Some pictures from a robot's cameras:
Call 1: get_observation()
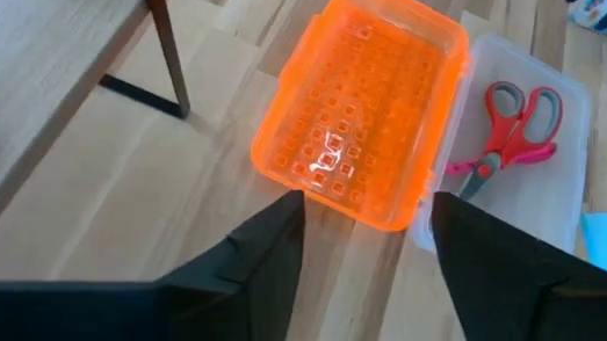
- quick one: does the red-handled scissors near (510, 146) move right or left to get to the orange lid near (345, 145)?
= left
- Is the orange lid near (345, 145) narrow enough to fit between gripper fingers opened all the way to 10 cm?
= nope
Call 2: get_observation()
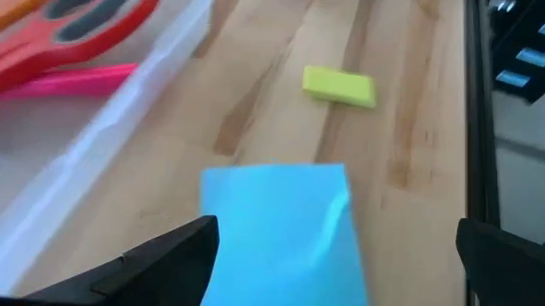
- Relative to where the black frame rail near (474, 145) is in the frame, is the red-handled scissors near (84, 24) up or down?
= up
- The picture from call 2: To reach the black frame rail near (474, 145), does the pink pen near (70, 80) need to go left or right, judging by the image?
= right
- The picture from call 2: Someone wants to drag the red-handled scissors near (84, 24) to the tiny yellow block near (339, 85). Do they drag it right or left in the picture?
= right
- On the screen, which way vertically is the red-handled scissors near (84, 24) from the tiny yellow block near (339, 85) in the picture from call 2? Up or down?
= up
